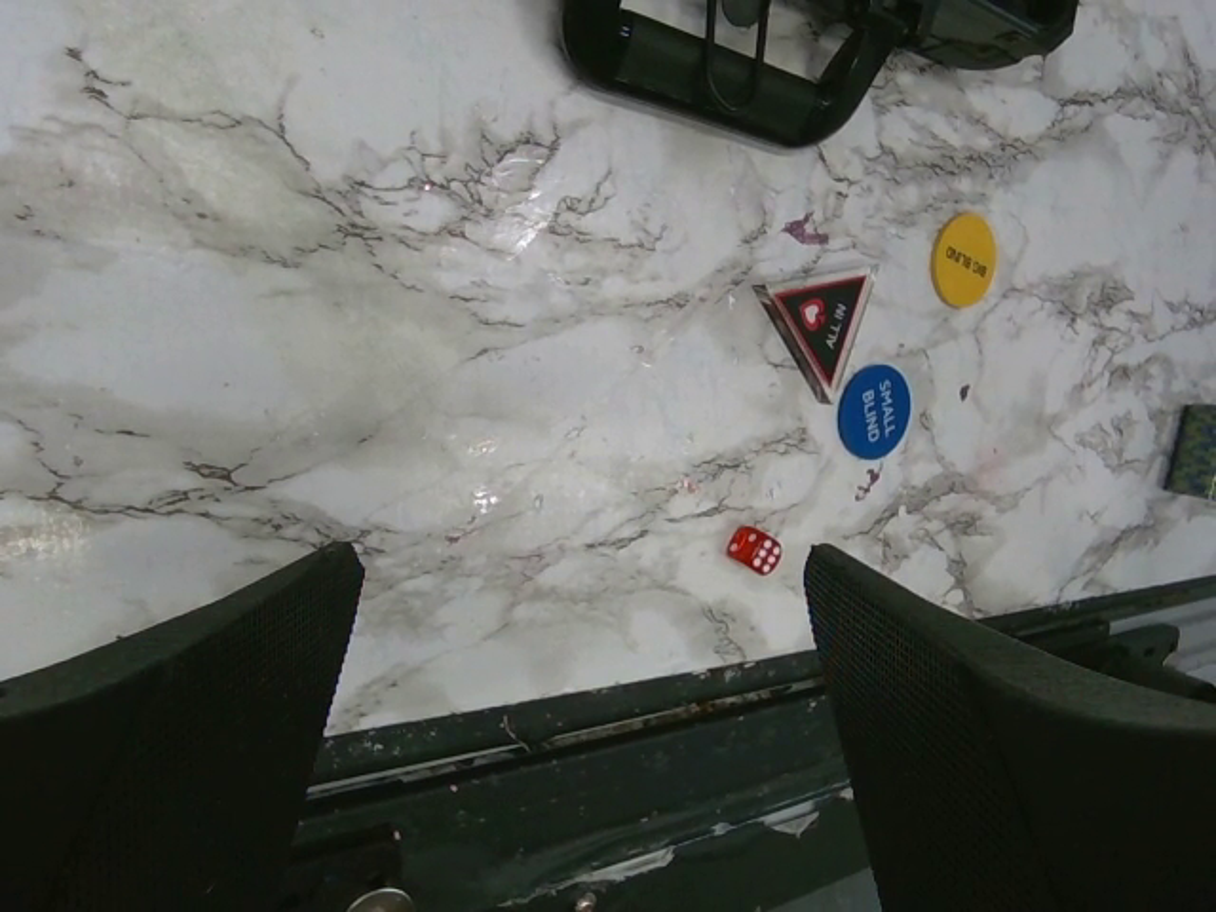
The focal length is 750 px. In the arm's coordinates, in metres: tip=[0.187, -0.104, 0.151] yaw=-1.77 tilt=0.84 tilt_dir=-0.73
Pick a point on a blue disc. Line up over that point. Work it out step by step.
Blue disc: pixel (876, 411)
Going straight down, the gripper lands at: (405, 458)
Gap right in the image ≈ 0.237 m
Gap up in the image ≈ 0.005 m
Image right, in the arm's axes = (cos(yaw), sin(yaw)) = (cos(-1.77), sin(-1.77)) = (-0.198, -0.980)
Image up, in the arm's axes = (-sin(yaw), cos(yaw)) = (0.980, -0.198)
Move = gap right · image right + gap up · image up = 0.237 · (-0.198, -0.980) + 0.005 · (0.980, -0.198) = (-0.042, -0.233) m
Target = tip + move = (0.187, -0.104) + (-0.042, -0.233) = (0.145, -0.337) m
Distance to move = √((-0.042)² + (-0.233)²) = 0.237 m
Lined up before the move (within 0.02 m)? 0.237 ≥ 0.02, so no
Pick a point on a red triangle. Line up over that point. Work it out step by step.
Red triangle: pixel (819, 323)
Going straight down, the gripper lands at: (405, 458)
Gap right in the image ≈ 0.190 m
Gap up in the image ≈ 0.049 m
Image right, in the arm's axes = (cos(yaw), sin(yaw)) = (cos(-1.77), sin(-1.77)) = (-0.198, -0.980)
Image up, in the arm's axes = (-sin(yaw), cos(yaw)) = (0.980, -0.198)
Move = gap right · image right + gap up · image up = 0.190 · (-0.198, -0.980) + 0.049 · (0.980, -0.198) = (0.010, -0.196) m
Target = tip + move = (0.187, -0.104) + (0.010, -0.196) = (0.197, -0.300) m
Distance to move = √(0.010² + (-0.196)²) = 0.196 m
Lined up before the move (within 0.02 m)? 0.196 ≥ 0.02, so no
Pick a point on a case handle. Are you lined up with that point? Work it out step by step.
Case handle: pixel (734, 76)
Going straight down, the gripper lands at: (405, 458)
Gap right in the image ≈ 0.125 m
Gap up in the image ≈ 0.140 m
Image right, in the arm's axes = (cos(yaw), sin(yaw)) = (cos(-1.77), sin(-1.77)) = (-0.198, -0.980)
Image up, in the arm's axes = (-sin(yaw), cos(yaw)) = (0.980, -0.198)
Move = gap right · image right + gap up · image up = 0.125 · (-0.198, -0.980) + 0.140 · (0.980, -0.198) = (0.112, -0.150) m
Target = tip + move = (0.187, -0.104) + (0.112, -0.150) = (0.299, -0.254) m
Distance to move = √(0.112² + (-0.150)²) = 0.187 m
Lined up (within 0.02 m)? 0.187 ≥ 0.02, so no
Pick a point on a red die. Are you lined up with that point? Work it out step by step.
Red die: pixel (753, 550)
Going straight down, the gripper lands at: (405, 458)
Gap right in the image ≈ 0.151 m
Gap up in the image ≈ -0.053 m
Image right, in the arm's axes = (cos(yaw), sin(yaw)) = (cos(-1.77), sin(-1.77)) = (-0.198, -0.980)
Image up, in the arm's axes = (-sin(yaw), cos(yaw)) = (0.980, -0.198)
Move = gap right · image right + gap up · image up = 0.151 · (-0.198, -0.980) + (-0.053) · (0.980, -0.198) = (-0.082, -0.137) m
Target = tip + move = (0.187, -0.104) + (-0.082, -0.137) = (0.105, -0.241) m
Distance to move = √((-0.082)² + (-0.137)²) = 0.160 m
Lined up (within 0.02 m)? 0.160 ≥ 0.02, so no
